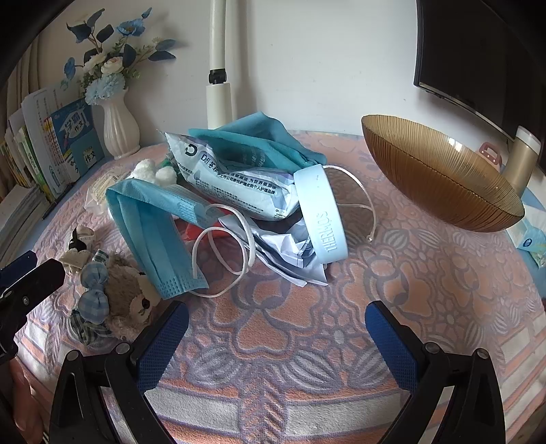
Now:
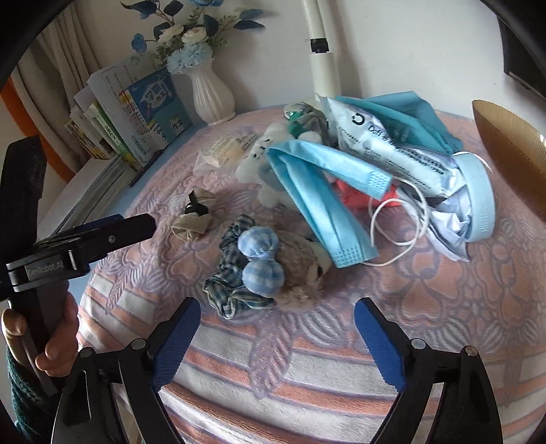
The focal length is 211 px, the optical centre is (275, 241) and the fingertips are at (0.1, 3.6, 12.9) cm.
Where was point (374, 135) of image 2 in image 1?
[204, 164]
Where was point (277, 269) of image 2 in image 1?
[102, 299]
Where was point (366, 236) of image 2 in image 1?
[190, 268]
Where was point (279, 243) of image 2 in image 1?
[107, 276]
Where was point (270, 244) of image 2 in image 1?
[99, 277]
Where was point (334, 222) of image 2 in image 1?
[153, 256]
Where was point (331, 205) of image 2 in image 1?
[154, 240]
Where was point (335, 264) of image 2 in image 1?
[161, 296]
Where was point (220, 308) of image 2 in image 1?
[79, 335]
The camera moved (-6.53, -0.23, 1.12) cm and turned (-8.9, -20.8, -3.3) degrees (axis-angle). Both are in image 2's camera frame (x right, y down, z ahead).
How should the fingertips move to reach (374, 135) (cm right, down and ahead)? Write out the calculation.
Match in image 1: (204, 164)
Lens distortion: too large to triangulate
Depth ≈ 11.8 cm
Right of the camera ≈ 6.7 cm
Down from the camera ≈ -7.2 cm
From the fingertips = (right, down, depth) − fingertips = (6.7, -7.2, 11.8) − (0.1, 3.6, 12.9) = (6.6, -10.8, -1.1) cm
Would closing now pinch that exact spot? no
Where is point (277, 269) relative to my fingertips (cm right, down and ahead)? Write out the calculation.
Match in image 1: (102, 299)
Lens distortion: too large to triangulate
Depth ≈ 11.2 cm
Right of the camera = (x − centre x) × depth ÷ focal length = (277 − 275) × 11.2 ÷ 211 = 0.1 cm
Down from the camera = (y − centre y) × depth ÷ focal length = (269 − 241) × 11.2 ÷ 211 = 1.5 cm
From the fingertips = (right, down, depth) − fingertips = (0.1, 1.5, 11.2) − (0.1, 3.6, 12.9) = (0.0, -2.1, -1.7) cm
Would closing now pinch that exact spot? no
